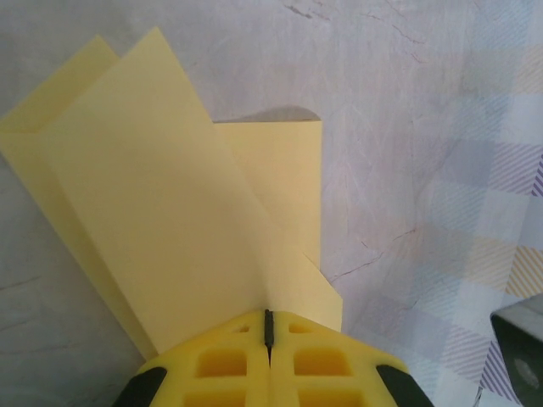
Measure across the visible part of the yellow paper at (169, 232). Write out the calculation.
True span ~ 3.6 cm
Edge pixels: (94, 284), (242, 183)
Apparent span = sqrt((242 - 94)**2 + (284 - 183)**2) = 179 px
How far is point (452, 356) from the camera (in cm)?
32.1
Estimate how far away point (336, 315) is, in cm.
12.6
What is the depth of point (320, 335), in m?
0.074
